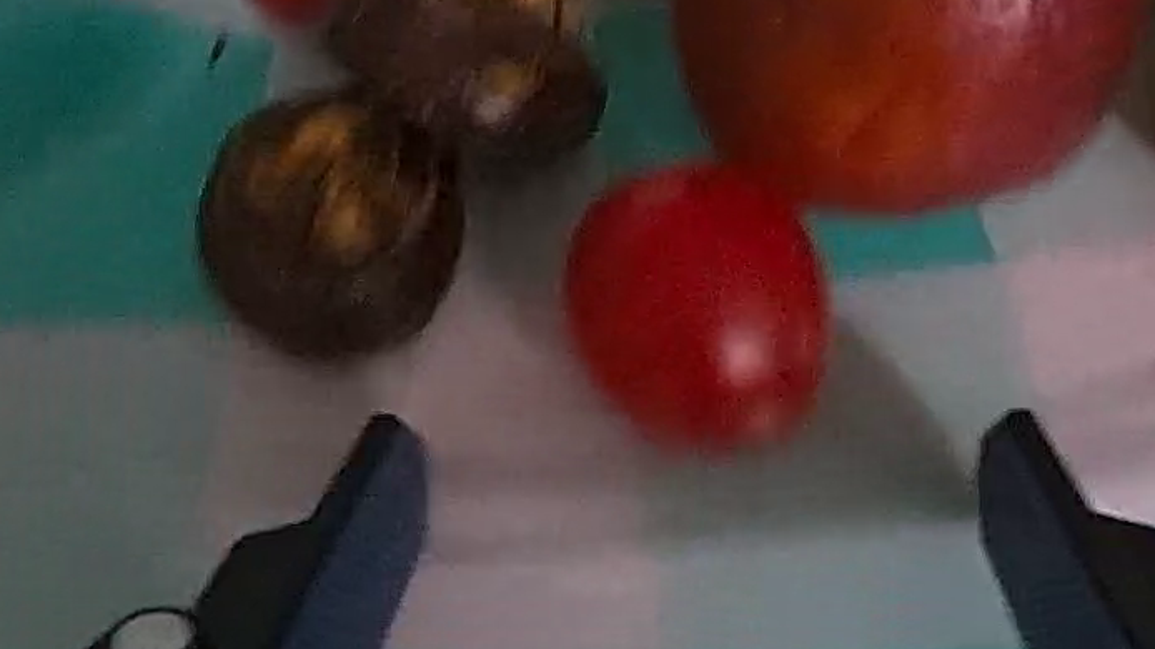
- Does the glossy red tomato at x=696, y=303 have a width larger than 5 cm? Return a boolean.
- False
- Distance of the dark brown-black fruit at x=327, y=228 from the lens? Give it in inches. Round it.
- 5 in
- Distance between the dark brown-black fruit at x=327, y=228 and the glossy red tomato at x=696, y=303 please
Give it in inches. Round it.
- 2 in
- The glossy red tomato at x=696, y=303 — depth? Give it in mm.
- 116 mm
